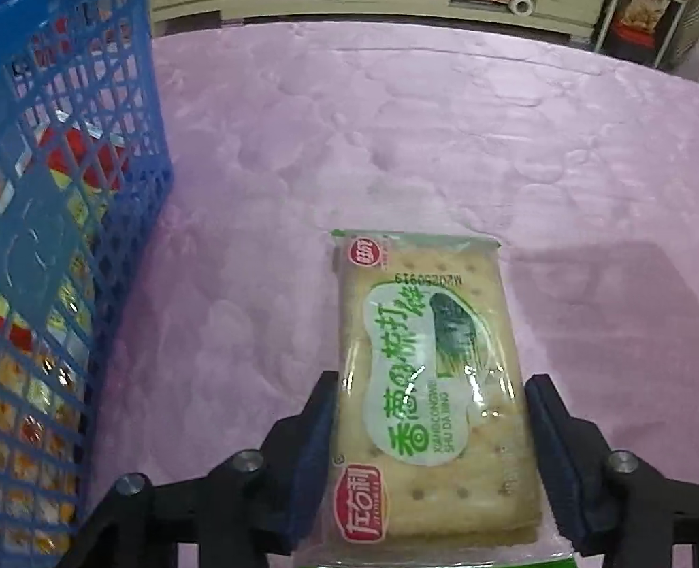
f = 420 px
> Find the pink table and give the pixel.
(563, 156)
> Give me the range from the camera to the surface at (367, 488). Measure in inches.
3.9
